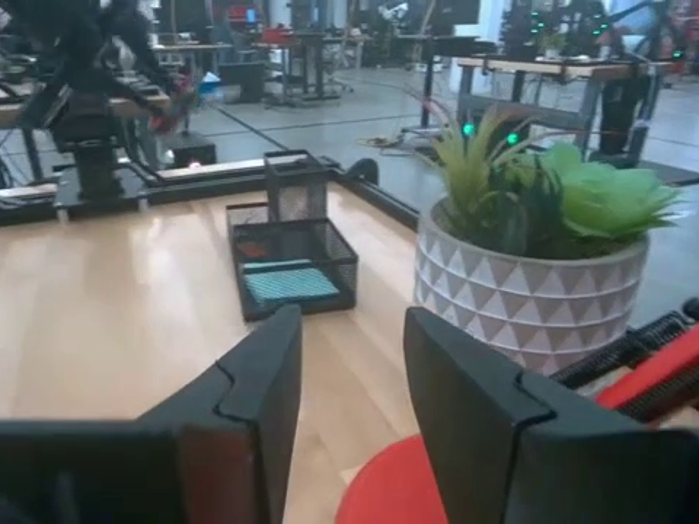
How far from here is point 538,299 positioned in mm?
252

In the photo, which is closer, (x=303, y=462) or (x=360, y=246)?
(x=303, y=462)

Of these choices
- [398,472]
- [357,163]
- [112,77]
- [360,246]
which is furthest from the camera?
[357,163]

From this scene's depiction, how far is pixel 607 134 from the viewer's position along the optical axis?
3314mm

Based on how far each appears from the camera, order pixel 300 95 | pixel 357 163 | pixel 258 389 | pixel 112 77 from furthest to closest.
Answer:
pixel 300 95 > pixel 357 163 > pixel 112 77 > pixel 258 389

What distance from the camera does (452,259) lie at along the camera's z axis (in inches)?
10.68

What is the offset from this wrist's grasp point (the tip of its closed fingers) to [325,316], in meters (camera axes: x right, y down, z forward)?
(-0.023, 0.031, 0.311)

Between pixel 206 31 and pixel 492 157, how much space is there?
15.021 ft

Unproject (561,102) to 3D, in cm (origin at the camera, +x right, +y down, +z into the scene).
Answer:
(144.6, -109.7, 335.1)

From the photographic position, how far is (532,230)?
9.95 inches

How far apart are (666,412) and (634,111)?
372.5cm

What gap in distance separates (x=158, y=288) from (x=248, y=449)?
43.1 centimetres

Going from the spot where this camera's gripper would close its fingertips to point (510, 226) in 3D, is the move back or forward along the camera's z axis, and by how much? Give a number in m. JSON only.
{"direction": "forward", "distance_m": 0.142}

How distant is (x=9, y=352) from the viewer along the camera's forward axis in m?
0.35

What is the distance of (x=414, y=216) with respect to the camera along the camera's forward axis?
1.977 ft

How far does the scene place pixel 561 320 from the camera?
255 millimetres

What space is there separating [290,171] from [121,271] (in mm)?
211

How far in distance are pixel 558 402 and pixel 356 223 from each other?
1.797 feet

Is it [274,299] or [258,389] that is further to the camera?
[274,299]

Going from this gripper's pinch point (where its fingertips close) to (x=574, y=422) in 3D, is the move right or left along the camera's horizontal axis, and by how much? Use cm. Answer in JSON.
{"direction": "right", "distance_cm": 2.7}

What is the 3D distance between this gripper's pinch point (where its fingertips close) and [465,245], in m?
0.17

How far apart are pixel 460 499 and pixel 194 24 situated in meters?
4.77

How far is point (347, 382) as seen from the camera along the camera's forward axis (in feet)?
1.13

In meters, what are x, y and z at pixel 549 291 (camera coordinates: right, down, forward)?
(0.101, 0.015, 0.249)

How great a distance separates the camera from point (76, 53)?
15.19 inches

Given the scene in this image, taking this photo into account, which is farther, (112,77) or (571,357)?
(112,77)

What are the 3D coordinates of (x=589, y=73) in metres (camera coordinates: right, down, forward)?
(1.364, -1.082, 2.803)
